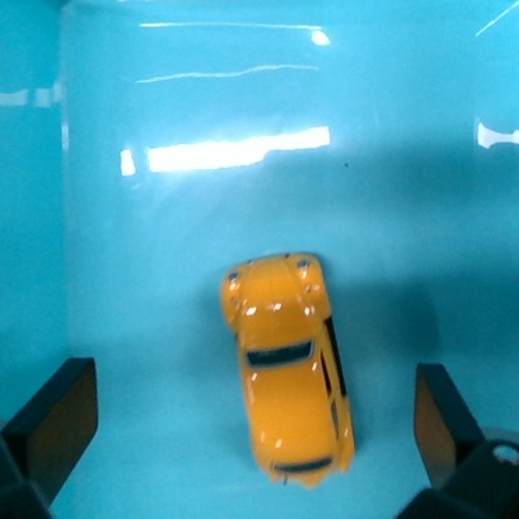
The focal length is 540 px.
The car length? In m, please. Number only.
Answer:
0.104
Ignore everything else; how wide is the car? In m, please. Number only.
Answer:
0.043
